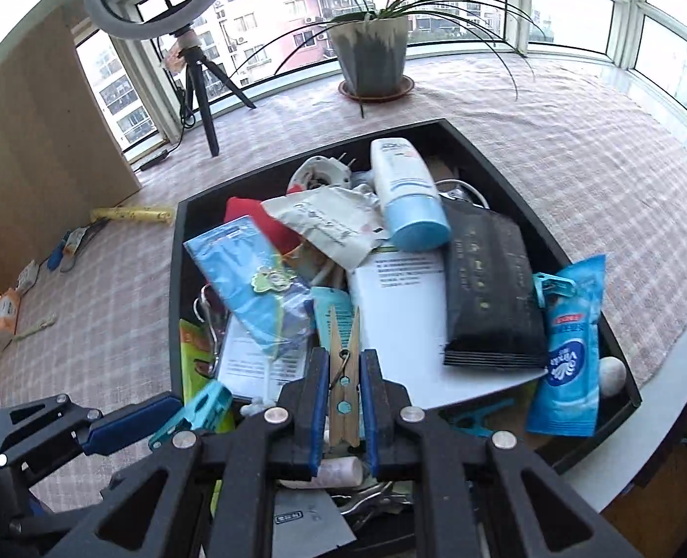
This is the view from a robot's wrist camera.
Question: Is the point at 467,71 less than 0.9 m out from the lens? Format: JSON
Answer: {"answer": true}

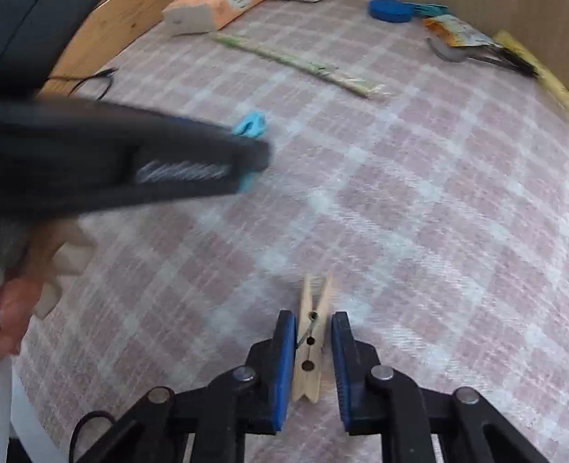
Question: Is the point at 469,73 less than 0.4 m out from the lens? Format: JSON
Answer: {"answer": true}

